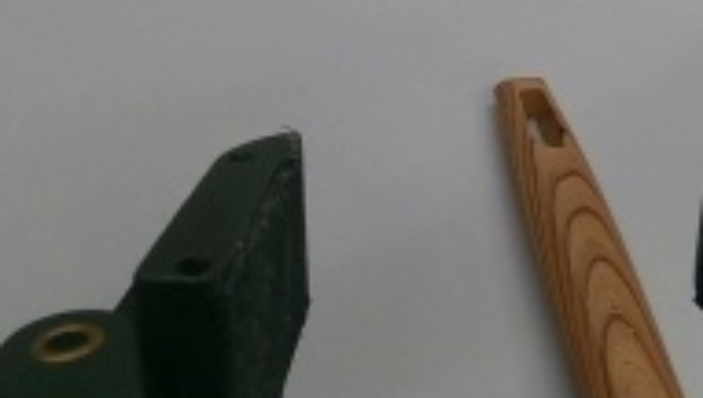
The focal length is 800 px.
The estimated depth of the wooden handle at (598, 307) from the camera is 177 mm.
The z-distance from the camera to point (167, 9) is 244 mm.
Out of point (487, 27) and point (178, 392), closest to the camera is point (178, 392).
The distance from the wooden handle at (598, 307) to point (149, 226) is 110 mm.
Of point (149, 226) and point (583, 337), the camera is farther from point (149, 226).
